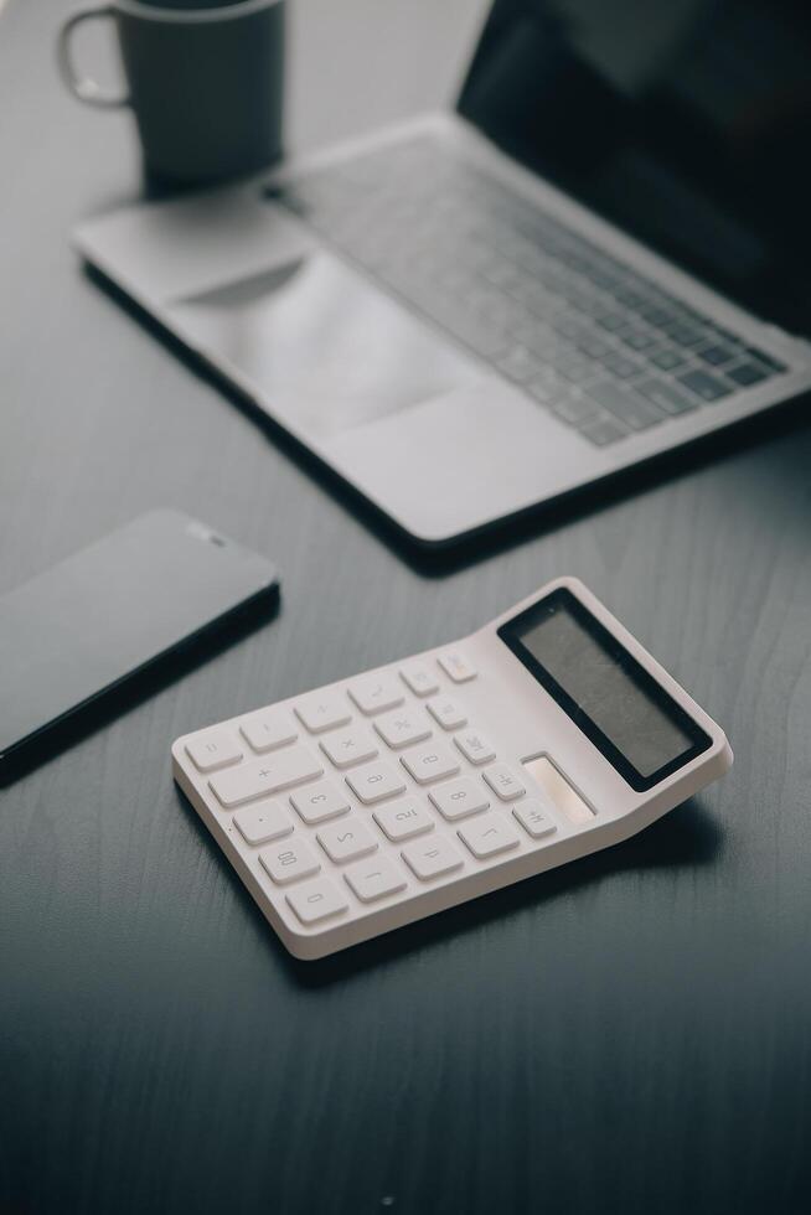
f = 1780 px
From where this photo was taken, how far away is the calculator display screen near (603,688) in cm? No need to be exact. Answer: 60
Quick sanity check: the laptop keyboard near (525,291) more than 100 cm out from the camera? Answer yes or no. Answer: No
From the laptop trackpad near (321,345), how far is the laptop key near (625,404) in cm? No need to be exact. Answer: 13
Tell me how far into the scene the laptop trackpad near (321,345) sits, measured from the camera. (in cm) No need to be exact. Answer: 76
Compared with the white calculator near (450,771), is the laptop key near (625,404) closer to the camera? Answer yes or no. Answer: No
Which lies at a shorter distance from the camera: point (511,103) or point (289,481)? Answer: point (289,481)
